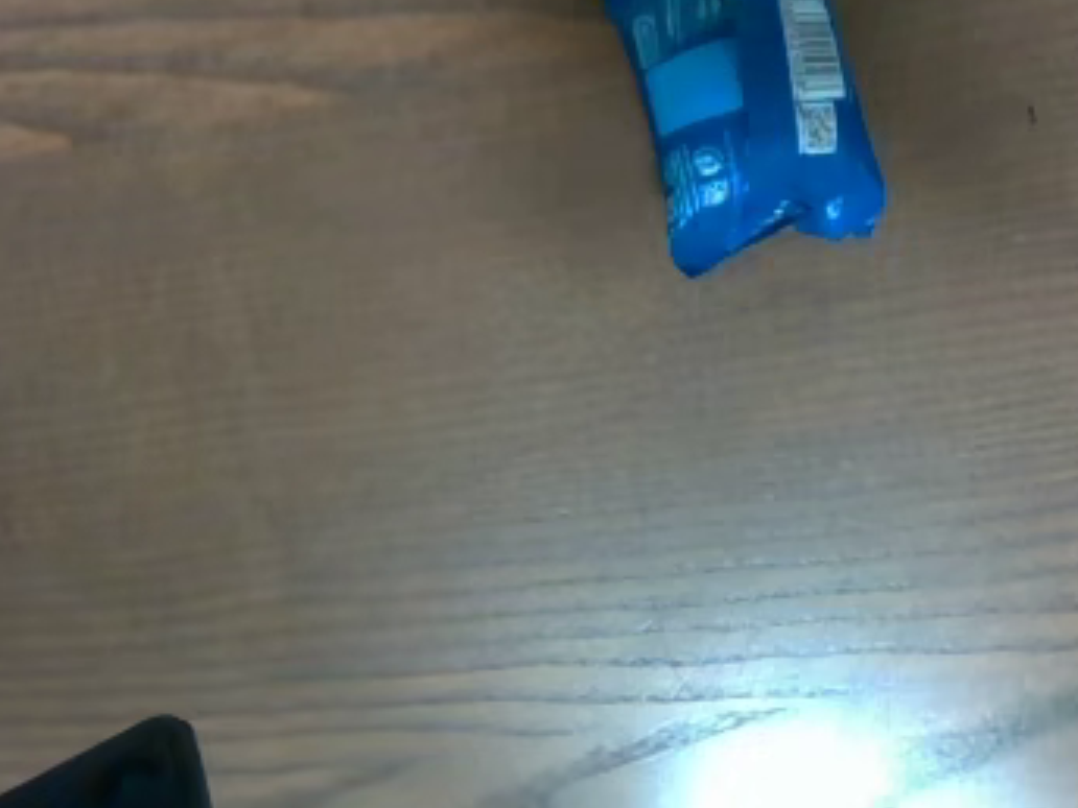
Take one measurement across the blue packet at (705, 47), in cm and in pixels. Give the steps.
True size ≈ 4.6 cm
Edges: (634, 68), (827, 13)
Size in the image = √((827 - 634)² + (68 - 13)²) = 201 px
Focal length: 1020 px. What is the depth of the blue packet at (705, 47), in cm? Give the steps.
Distance from the camera = focal length × true size / size in the image = 1020 × 4.6 / 201 = 23.3 cm
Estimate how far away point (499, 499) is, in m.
0.277
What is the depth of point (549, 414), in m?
0.275
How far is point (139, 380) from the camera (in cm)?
27.9
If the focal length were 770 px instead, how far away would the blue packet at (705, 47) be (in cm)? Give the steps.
Distance from the camera = focal length × true size / size in the image = 770 × 4.6 / 201 = 17.6 cm
